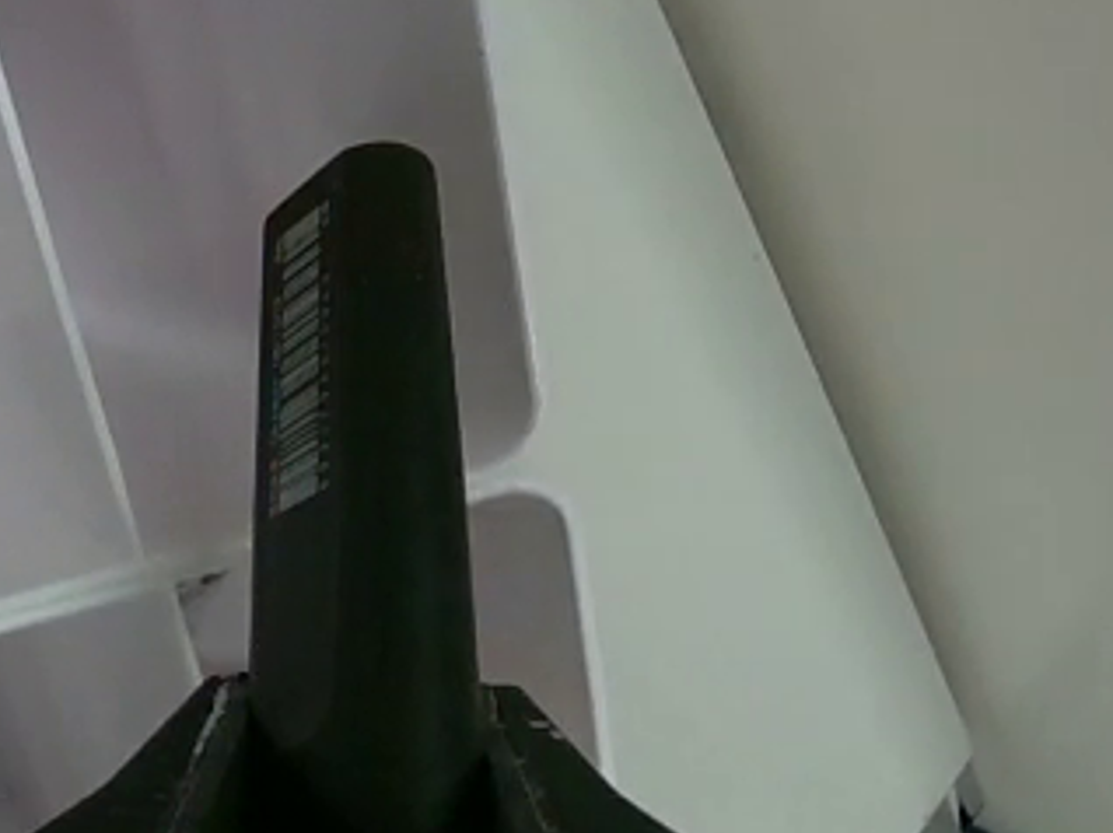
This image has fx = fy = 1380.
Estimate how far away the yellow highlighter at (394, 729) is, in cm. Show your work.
Actual size ≈ 2.0 cm
Edge pixels: (257, 729), (481, 729)
Size in the image = 481 - 257 = 224 px
Depth = focal length * actual size / size in the image = 1380 * 2.0 / 224 = 12.3 cm
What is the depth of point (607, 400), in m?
0.39
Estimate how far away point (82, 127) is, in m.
0.27
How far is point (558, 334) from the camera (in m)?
0.37
